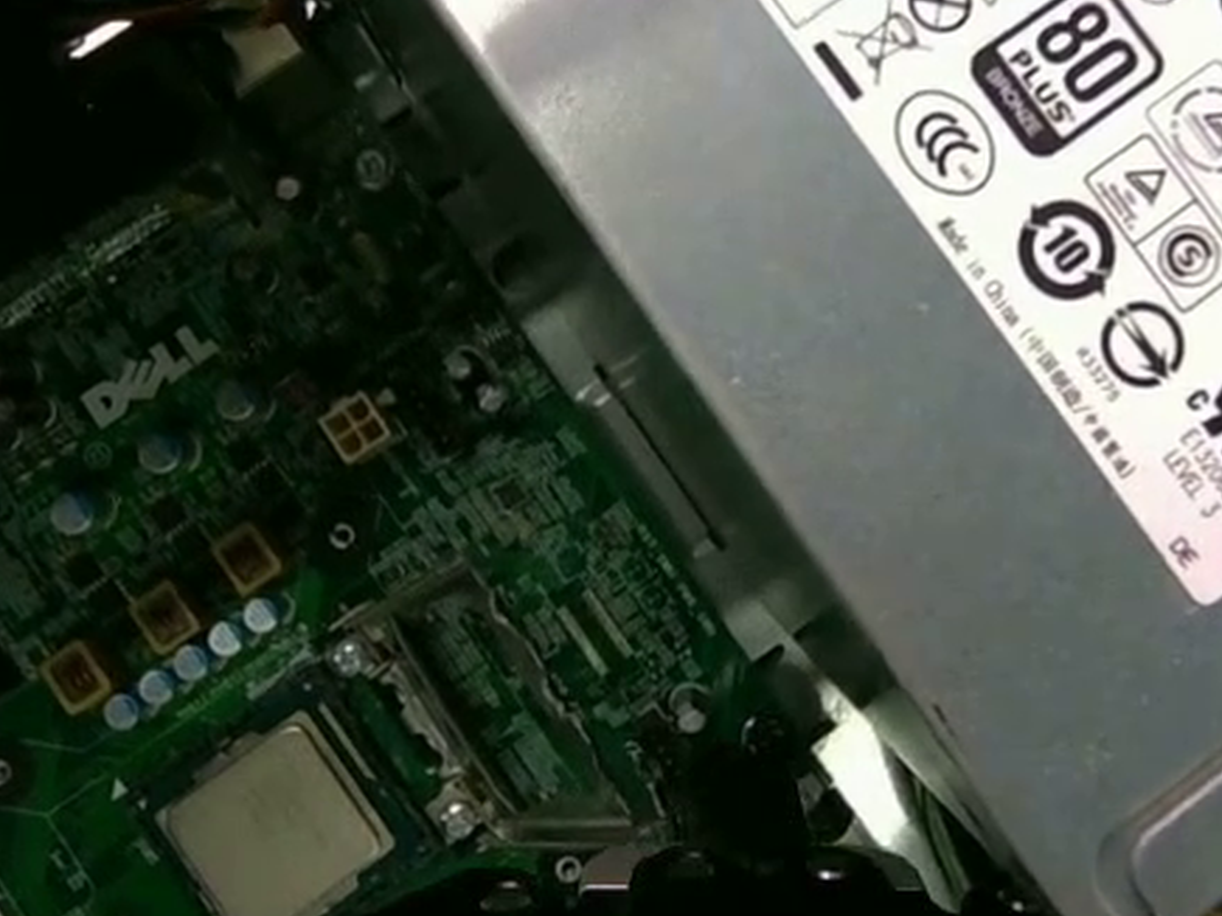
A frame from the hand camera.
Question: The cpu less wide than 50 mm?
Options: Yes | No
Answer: Yes

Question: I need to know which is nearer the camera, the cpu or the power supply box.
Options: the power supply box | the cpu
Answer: the power supply box

